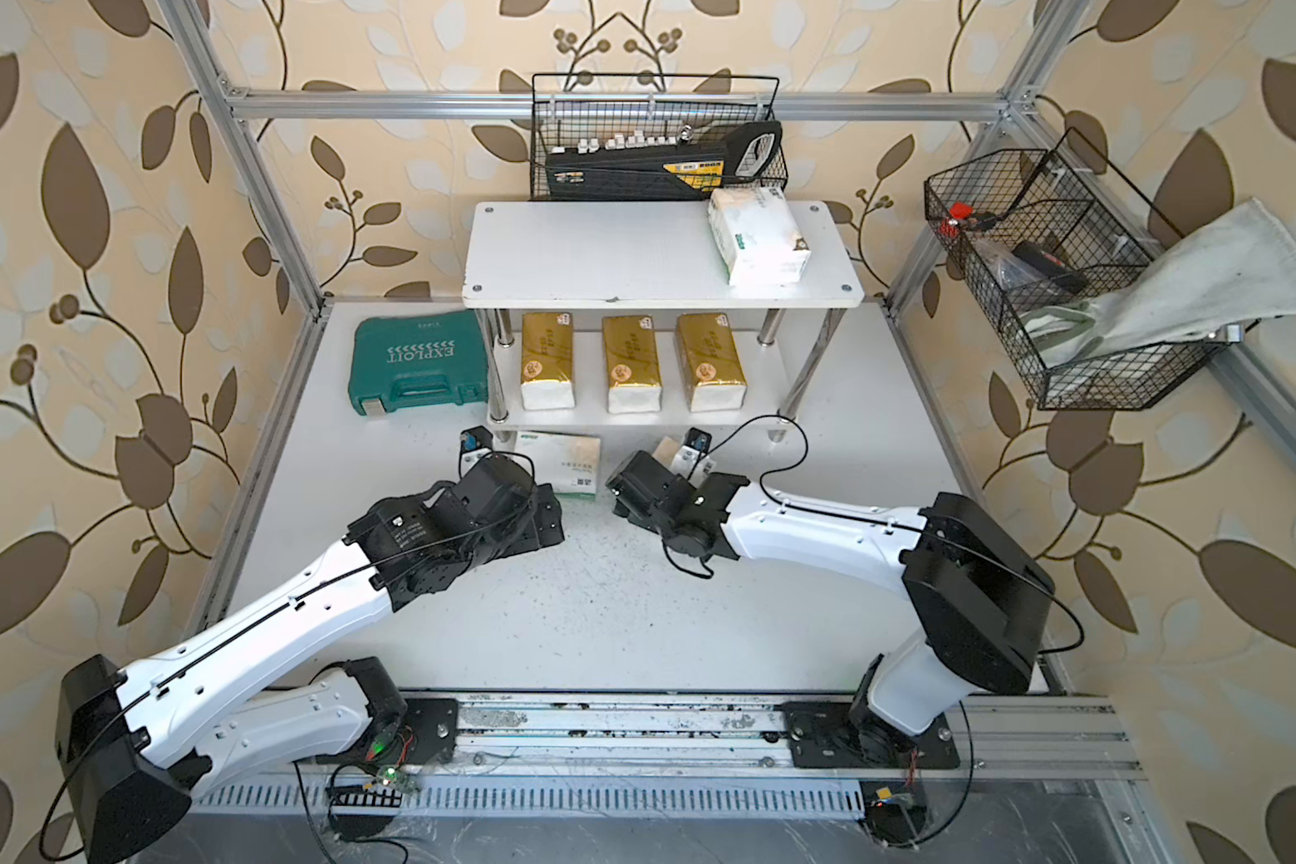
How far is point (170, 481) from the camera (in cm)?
85.3
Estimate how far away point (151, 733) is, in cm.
40.0
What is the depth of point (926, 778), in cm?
73.4
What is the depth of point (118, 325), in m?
0.75
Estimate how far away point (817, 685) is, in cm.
80.2
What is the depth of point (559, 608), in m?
0.86
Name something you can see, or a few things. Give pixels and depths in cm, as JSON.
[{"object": "green plastic tool case", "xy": [422, 359], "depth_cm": 107.0}, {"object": "aluminium base rail", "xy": [513, 756], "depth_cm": 74.0}, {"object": "black yellow tool box", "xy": [681, 163], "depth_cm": 82.6}, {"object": "aluminium cage frame", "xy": [253, 116], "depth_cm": 96.6}, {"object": "white two-tier shelf", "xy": [594, 262], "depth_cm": 79.6}]
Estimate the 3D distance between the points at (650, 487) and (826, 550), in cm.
20.4
